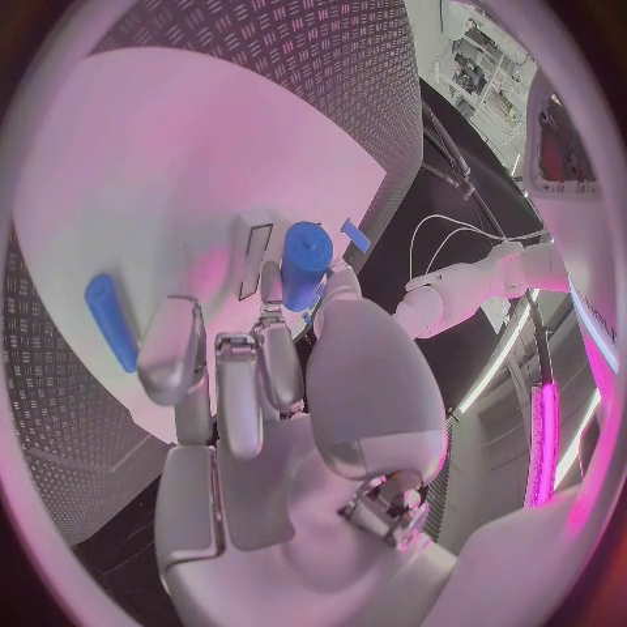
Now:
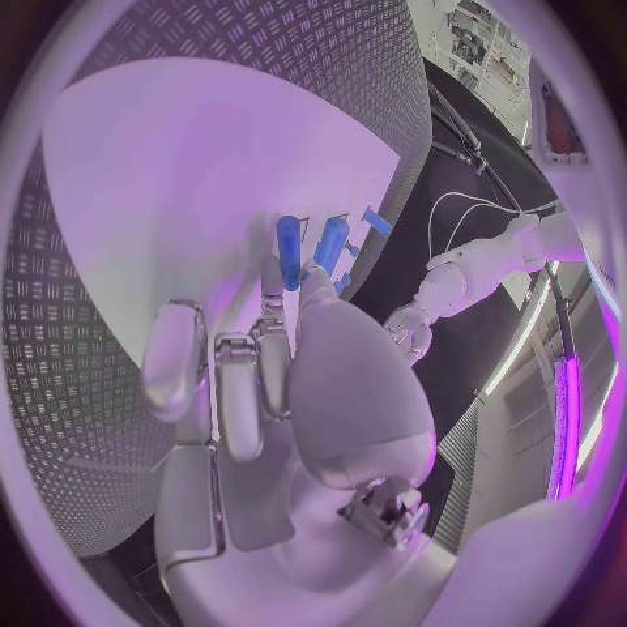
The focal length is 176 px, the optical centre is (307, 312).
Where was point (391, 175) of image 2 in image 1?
[375, 190]
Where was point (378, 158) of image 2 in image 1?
[362, 169]
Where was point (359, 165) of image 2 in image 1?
[340, 173]
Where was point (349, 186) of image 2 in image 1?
[326, 194]
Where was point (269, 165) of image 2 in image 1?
[226, 159]
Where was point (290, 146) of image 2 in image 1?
[254, 140]
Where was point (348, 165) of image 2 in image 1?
[326, 171]
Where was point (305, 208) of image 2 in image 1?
[271, 212]
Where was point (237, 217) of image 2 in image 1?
[185, 216]
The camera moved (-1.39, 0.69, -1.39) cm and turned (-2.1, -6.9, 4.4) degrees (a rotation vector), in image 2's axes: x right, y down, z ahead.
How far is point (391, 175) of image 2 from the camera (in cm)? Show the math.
Match in image 1: (375, 190)
Lens distortion: too large to triangulate
Depth ≈ 25.4 cm
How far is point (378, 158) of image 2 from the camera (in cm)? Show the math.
Match in image 1: (362, 169)
Lens distortion: too large to triangulate
Depth ≈ 17.9 cm
